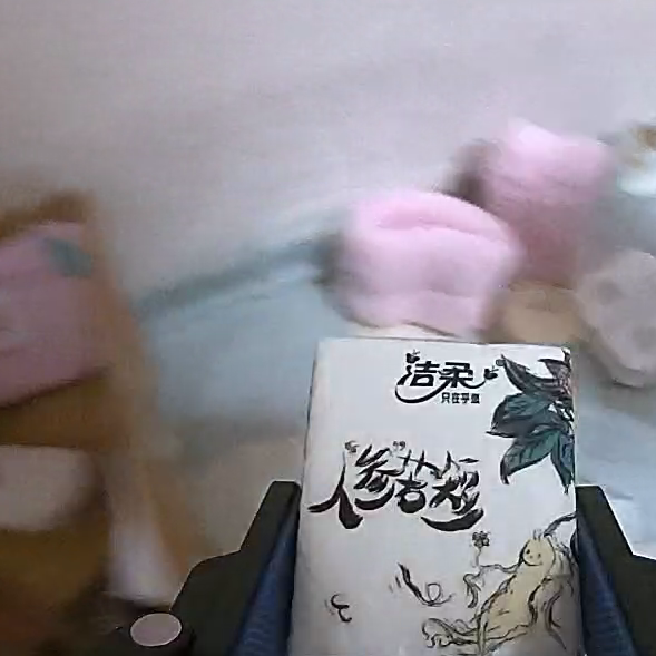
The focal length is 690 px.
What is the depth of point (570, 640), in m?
0.10
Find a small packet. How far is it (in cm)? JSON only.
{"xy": [433, 569], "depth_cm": 10.9}
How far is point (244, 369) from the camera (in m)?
0.30
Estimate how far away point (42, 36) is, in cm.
18.6
